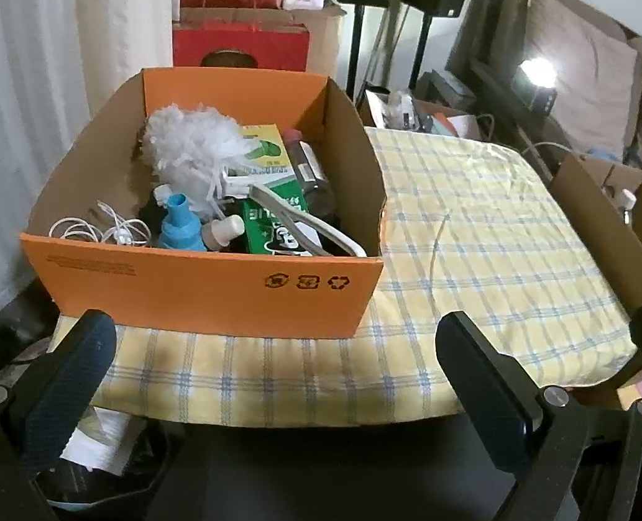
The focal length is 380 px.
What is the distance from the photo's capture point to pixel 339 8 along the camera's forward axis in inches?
30.65

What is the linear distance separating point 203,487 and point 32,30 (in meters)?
0.49

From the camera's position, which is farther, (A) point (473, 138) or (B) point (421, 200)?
(A) point (473, 138)

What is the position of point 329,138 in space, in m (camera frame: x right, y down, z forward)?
(0.012, -0.148, 0.450)

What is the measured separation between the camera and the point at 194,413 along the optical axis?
0.24m

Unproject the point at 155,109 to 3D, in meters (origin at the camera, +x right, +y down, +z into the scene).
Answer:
(-0.208, -0.188, 0.424)

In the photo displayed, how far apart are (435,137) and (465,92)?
642mm

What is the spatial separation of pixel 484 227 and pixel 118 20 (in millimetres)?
507

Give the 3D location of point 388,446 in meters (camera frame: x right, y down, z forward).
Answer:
(0.053, 0.139, 0.259)

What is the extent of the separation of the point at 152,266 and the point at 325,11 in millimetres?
794

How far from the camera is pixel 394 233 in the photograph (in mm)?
398

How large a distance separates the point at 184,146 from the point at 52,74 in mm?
239

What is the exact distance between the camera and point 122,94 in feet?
1.17

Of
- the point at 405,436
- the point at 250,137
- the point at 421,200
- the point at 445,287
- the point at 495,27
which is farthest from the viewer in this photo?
the point at 495,27

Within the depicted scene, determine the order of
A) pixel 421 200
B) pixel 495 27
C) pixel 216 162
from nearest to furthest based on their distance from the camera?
pixel 216 162 < pixel 421 200 < pixel 495 27

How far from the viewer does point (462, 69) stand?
3.817 feet

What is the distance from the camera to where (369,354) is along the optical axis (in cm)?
29.5

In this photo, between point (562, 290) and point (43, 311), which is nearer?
point (562, 290)

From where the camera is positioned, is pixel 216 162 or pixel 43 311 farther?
pixel 43 311

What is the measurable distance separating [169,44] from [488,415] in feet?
2.26

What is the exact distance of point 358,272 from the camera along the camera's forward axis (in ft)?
0.78

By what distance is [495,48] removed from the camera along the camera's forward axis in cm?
102.7

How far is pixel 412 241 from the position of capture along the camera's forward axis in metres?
0.39
